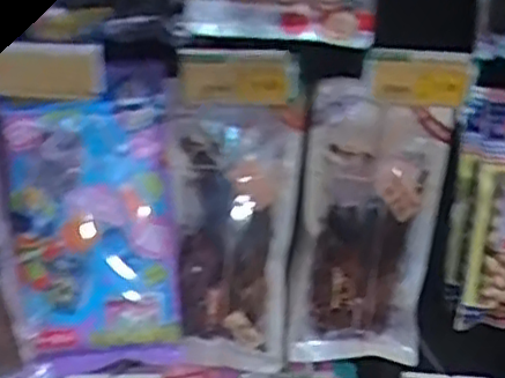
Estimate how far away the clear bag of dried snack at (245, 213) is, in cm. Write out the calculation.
Endpoints: (237, 105), (237, 369)
True size ~ 25.5 cm
Size in the image = 369 - 105 = 264 px
Focal length ~ 770 px
Depth = focal length * true size / size in the image = 770 * 25.5 / 264 = 74.4 cm
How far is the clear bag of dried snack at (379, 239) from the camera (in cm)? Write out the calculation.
Endpoints: (359, 80), (322, 361)
True size ~ 28.3 cm
Size in the image = sqrt((359 - 322)**2 + (361 - 80)**2) = 283 px
Depth = focal length * true size / size in the image = 770 * 28.3 / 283 = 77.0 cm
